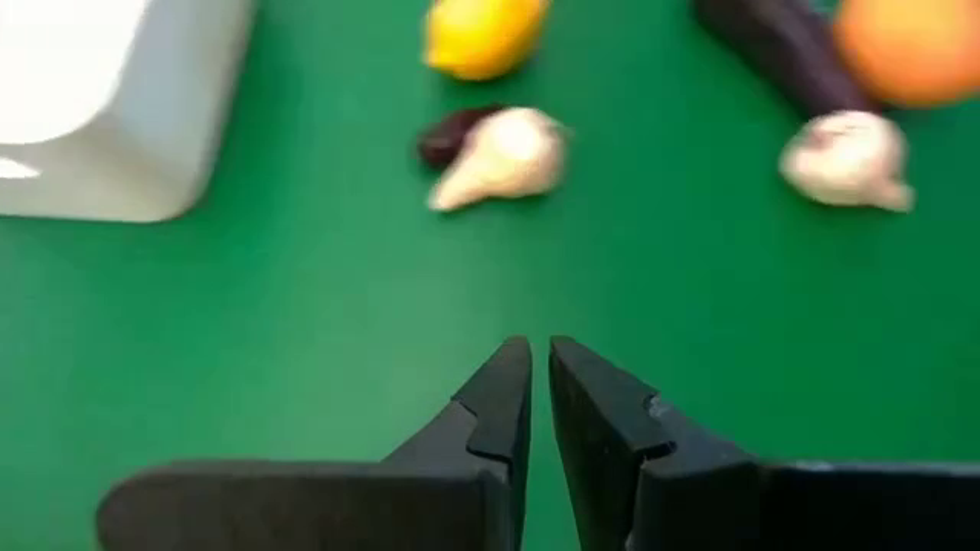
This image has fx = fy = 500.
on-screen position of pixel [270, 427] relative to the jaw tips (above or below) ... below
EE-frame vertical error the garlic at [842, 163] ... 28 millimetres up
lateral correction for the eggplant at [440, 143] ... 38 millimetres to the left
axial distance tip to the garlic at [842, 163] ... 144 millimetres
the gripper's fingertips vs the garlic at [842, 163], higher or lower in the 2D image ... lower
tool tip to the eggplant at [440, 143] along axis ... 166 millimetres
